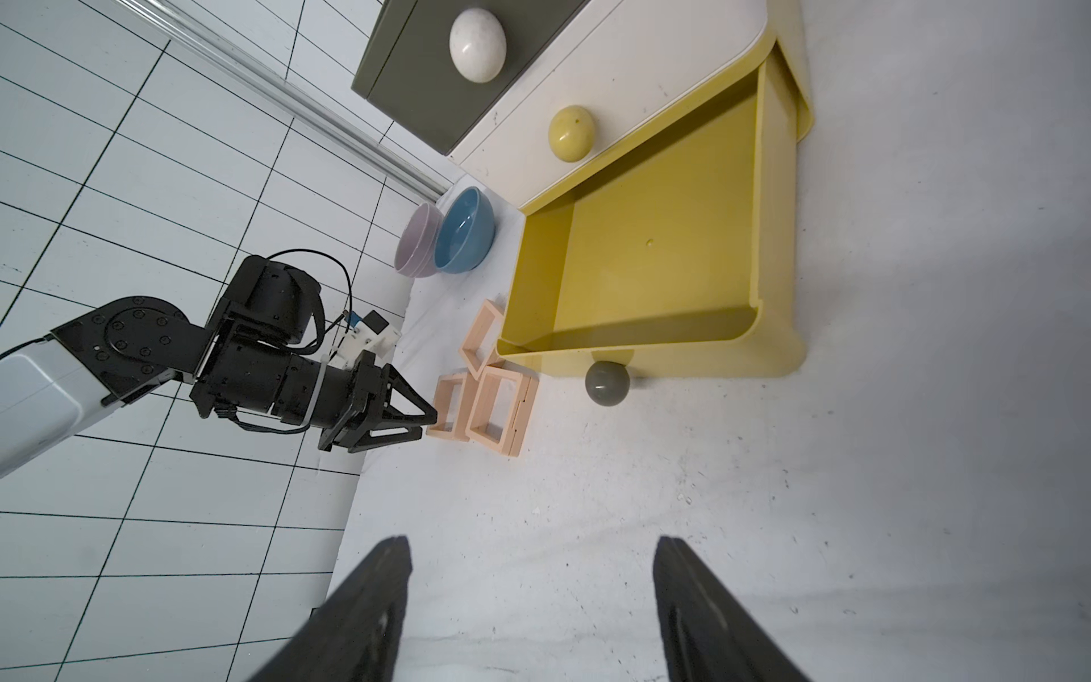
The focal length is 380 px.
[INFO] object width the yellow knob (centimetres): 2.7
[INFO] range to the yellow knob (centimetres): 22.4
